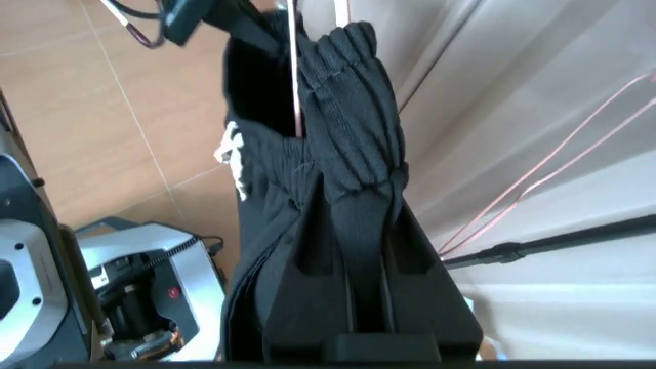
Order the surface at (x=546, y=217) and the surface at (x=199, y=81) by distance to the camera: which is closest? surface at (x=546, y=217)
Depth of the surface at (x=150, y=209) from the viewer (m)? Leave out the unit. 1.24
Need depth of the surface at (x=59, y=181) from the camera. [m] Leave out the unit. 1.20
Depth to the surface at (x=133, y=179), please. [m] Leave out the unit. 1.26
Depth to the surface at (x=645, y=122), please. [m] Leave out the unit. 0.54
